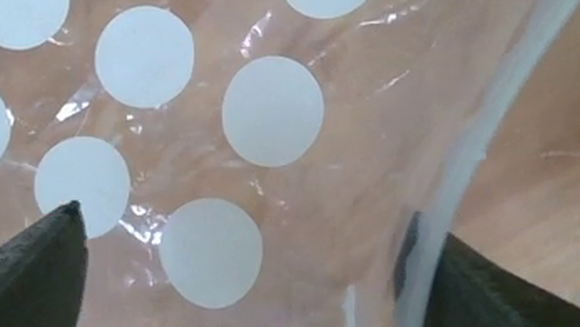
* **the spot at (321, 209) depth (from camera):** 9 in.
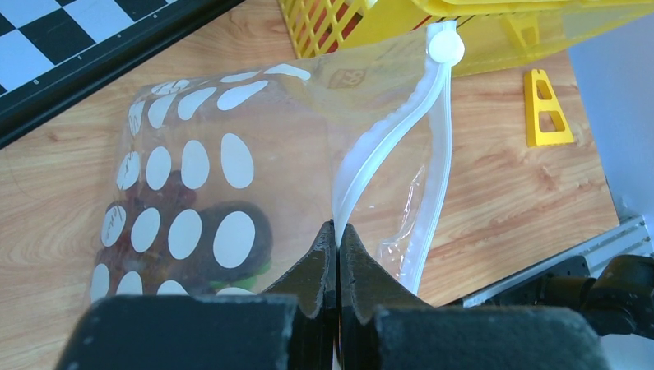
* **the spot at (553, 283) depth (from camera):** 19 in.
